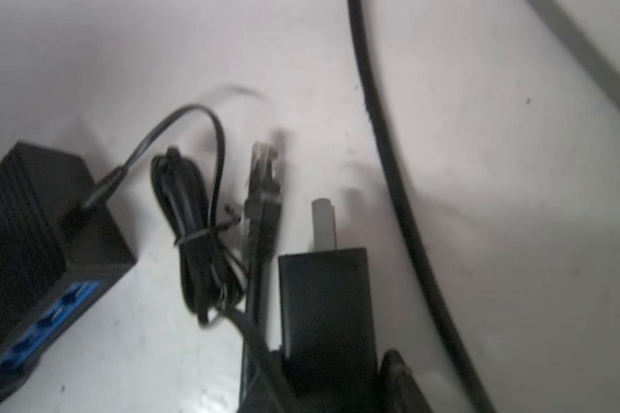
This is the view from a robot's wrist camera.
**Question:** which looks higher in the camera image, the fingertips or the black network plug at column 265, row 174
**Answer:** The black network plug at column 265, row 174.

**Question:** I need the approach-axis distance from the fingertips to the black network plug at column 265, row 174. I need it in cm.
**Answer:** 5.5 centimetres.

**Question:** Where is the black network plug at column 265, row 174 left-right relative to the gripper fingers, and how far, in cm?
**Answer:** Left 2.6 centimetres.

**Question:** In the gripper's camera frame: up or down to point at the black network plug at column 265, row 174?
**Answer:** Up.

